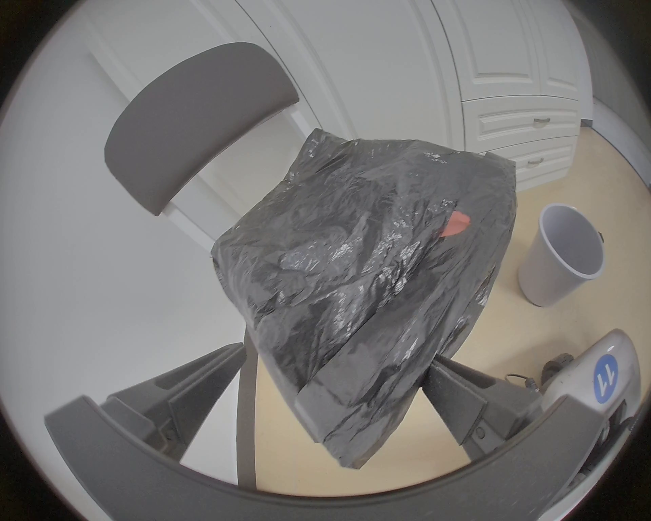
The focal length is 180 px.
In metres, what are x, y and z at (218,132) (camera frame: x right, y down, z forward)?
(-0.185, -0.226, 0.235)

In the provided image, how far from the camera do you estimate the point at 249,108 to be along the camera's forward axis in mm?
248

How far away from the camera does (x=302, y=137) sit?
1.192 feet

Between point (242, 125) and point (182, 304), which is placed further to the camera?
point (182, 304)

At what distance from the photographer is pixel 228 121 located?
0.779 ft

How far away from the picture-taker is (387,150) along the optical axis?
23.8 centimetres

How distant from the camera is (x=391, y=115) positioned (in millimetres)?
355

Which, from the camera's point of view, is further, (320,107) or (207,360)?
(320,107)

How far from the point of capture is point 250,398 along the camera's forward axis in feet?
1.909

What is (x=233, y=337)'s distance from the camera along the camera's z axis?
0.654 metres

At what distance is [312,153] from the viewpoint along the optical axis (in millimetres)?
344

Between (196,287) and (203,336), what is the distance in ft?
0.622

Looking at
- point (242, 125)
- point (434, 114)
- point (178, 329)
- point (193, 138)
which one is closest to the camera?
point (193, 138)

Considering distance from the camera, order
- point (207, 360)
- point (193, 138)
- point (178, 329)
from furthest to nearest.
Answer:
1. point (178, 329)
2. point (193, 138)
3. point (207, 360)

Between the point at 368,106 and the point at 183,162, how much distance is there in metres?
0.426

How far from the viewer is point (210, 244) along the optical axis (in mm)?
323

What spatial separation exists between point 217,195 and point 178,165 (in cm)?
32.8

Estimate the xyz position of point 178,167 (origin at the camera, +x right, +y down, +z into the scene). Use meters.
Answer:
(-0.243, -0.157, 0.218)

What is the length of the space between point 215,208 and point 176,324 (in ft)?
1.365

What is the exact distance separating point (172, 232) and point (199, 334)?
1.254ft

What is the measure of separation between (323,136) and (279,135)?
0.460 ft

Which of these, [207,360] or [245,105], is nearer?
[207,360]

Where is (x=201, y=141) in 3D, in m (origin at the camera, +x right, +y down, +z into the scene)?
(-0.209, -0.203, 0.224)
